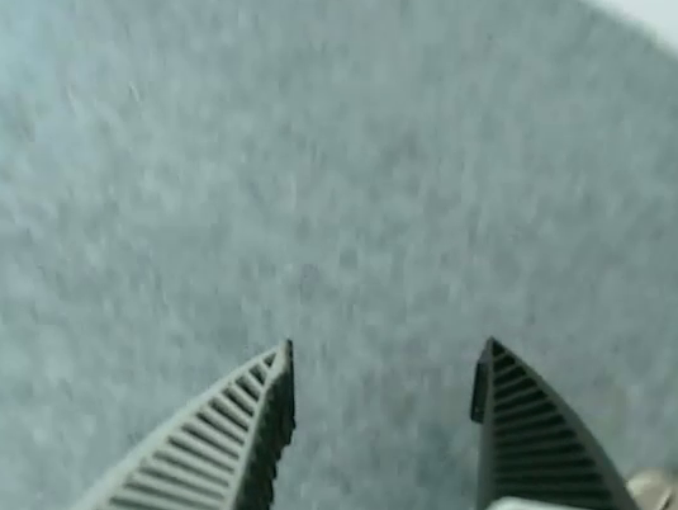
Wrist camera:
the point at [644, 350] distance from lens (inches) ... 10.4
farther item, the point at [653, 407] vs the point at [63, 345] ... point at [653, 407]
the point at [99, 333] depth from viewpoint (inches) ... 8.9
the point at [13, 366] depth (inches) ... 8.6
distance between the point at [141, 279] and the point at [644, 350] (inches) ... 8.9
